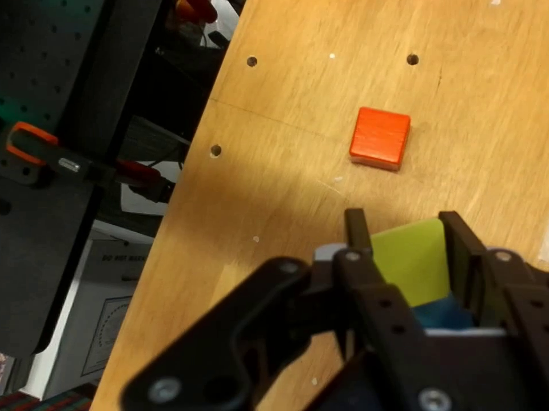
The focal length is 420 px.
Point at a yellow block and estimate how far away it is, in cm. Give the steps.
Position in the image: (413, 264)
Edge pixels: (404, 224), (423, 303)
Span in the image = sqrt((423 - 404)^2 + (303 - 224)^2) = 81 px
Real span: about 3.0 cm
Distance from the camera = focal length * real span / span in the image = 420 * 3.0 / 81 = 15.6 cm
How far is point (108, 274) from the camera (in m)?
0.946
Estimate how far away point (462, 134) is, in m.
0.314
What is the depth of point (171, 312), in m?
0.342
